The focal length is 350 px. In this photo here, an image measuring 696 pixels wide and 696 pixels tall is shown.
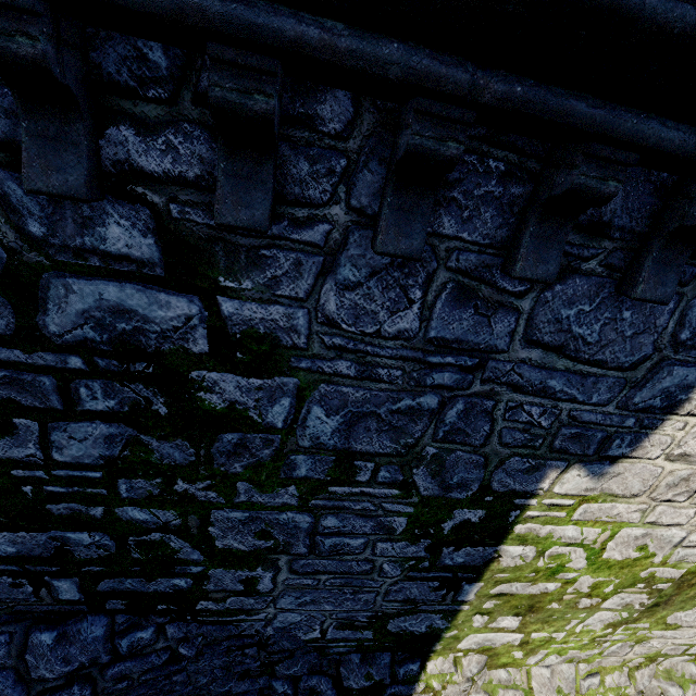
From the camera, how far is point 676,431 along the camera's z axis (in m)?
3.64

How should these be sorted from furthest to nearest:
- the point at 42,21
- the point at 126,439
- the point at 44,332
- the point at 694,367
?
the point at 694,367, the point at 126,439, the point at 44,332, the point at 42,21

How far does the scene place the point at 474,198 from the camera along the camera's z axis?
7.66 feet

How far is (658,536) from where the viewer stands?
4.60 meters

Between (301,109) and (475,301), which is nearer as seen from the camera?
(301,109)

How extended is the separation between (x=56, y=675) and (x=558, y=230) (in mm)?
6873

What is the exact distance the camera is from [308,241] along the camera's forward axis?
2.37 m

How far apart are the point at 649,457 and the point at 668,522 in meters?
1.47

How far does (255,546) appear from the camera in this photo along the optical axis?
3.91m

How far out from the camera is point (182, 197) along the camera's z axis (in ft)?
7.13

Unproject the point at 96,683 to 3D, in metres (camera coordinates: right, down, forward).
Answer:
(-3.12, 4.16, 4.32)

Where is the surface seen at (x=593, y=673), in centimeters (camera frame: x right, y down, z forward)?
(461, 612, 654)

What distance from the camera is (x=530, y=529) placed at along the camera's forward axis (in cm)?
424

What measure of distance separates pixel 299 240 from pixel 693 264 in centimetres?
305

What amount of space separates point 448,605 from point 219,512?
3.66 metres

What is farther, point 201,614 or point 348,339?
point 201,614

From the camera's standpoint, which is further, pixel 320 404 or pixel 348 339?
pixel 320 404

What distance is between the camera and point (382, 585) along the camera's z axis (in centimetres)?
455

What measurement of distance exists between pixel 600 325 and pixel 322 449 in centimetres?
266

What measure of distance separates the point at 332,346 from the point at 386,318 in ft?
1.59

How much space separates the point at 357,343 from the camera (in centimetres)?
279

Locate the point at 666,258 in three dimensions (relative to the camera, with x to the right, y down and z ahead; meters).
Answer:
(2.32, -0.65, 2.54)

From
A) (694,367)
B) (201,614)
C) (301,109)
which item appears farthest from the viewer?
(201,614)
